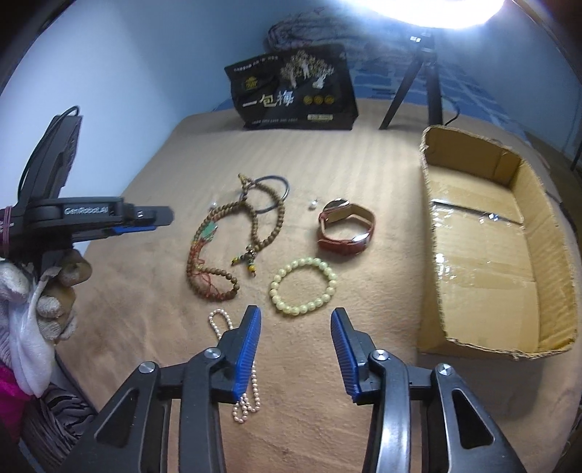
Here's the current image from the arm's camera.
- pixel column 127, row 299 distance from viewpoint: 26.0 cm
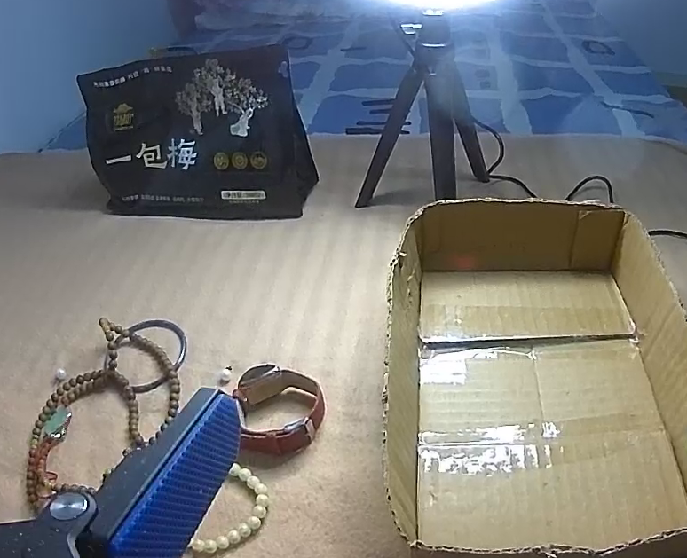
- pixel column 657, row 359 distance from viewpoint: 31.2 cm
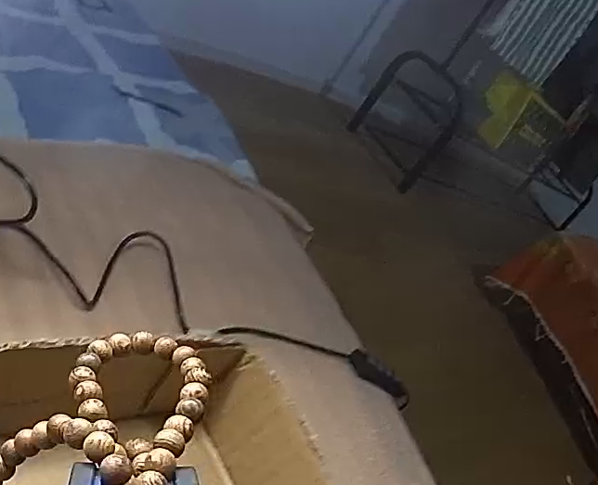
- pixel column 534, row 196 distance from viewpoint: 307.7 cm
